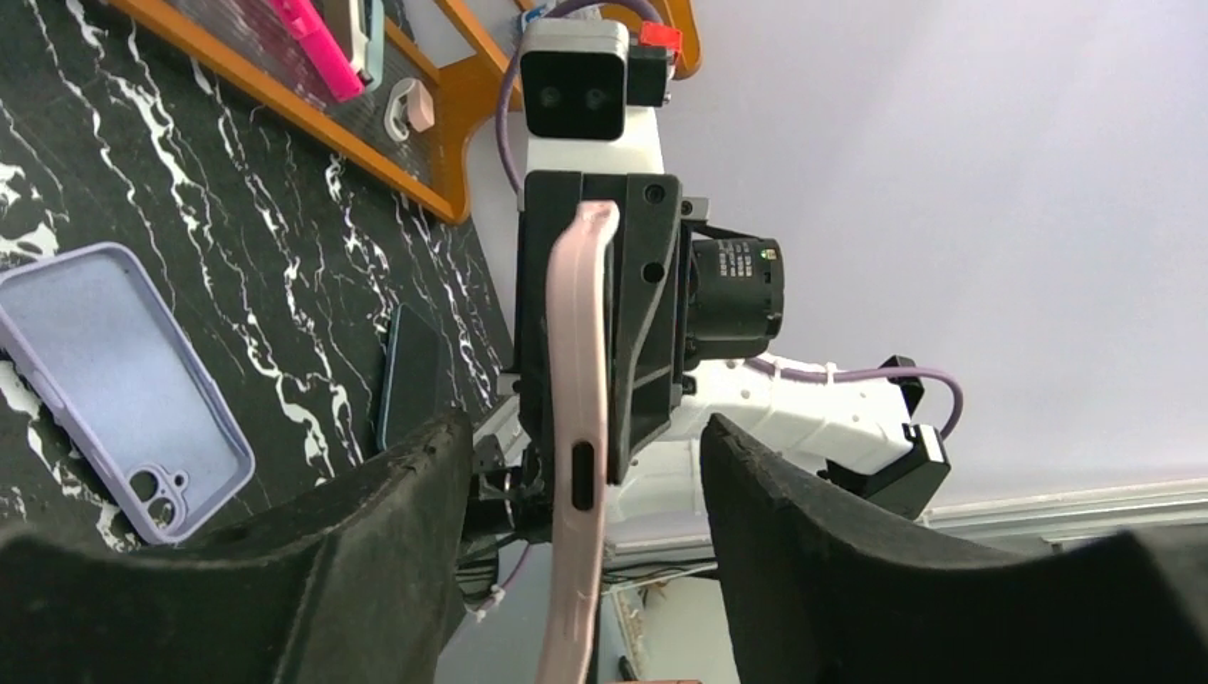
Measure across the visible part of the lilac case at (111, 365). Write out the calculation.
Actual size ≈ 15.1 cm
Endpoints: (41, 260), (211, 515)
Size in the image = √((211 − 41)² + (515 − 260)²) = 306 px
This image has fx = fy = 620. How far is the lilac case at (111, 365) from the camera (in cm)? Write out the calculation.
Distance = focal length × actual size / size in the image = 620 × 15.1 / 306 = 30.6 cm
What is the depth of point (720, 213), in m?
0.719
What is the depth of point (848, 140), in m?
0.664
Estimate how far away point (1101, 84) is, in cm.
59.4
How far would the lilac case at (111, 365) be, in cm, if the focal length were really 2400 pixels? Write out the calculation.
Distance = focal length × actual size / size in the image = 2400 × 15.1 / 306 = 118.4 cm
